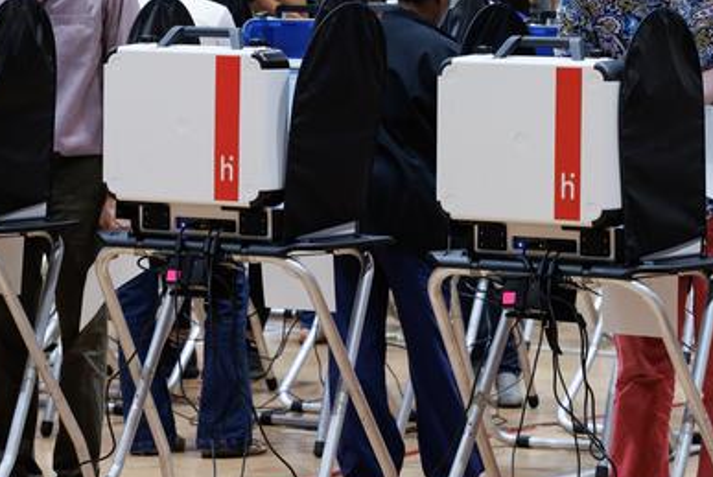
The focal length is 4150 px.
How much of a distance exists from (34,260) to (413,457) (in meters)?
2.16

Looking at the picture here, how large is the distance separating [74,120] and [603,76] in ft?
7.18

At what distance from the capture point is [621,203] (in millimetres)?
8250

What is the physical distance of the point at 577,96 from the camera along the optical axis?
8.21 m

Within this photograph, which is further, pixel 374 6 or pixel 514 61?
pixel 374 6

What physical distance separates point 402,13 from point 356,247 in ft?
5.14

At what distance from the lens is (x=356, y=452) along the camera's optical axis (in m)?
11.2

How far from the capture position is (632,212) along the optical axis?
8.20 m

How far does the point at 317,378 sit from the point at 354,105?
17.1ft

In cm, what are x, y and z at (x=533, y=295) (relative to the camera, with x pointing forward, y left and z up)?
(833, -35, -11)

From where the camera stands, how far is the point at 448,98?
27.6ft

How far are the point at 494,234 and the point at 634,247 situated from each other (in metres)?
0.35

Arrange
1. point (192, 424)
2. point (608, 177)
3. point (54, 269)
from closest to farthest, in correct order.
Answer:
point (608, 177) → point (54, 269) → point (192, 424)

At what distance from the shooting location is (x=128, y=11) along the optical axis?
10160 millimetres

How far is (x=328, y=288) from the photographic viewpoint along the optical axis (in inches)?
393

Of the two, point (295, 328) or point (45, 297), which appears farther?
point (295, 328)

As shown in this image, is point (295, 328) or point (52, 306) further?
point (295, 328)

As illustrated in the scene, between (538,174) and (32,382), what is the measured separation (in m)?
1.94

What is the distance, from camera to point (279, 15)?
15447 mm

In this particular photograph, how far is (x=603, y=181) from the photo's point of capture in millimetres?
8224

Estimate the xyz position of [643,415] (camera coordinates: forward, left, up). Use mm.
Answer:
(9049, -627, -386)

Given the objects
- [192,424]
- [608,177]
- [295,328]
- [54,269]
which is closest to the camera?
[608,177]

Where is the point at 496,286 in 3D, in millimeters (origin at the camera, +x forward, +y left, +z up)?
(12873, -434, -149)
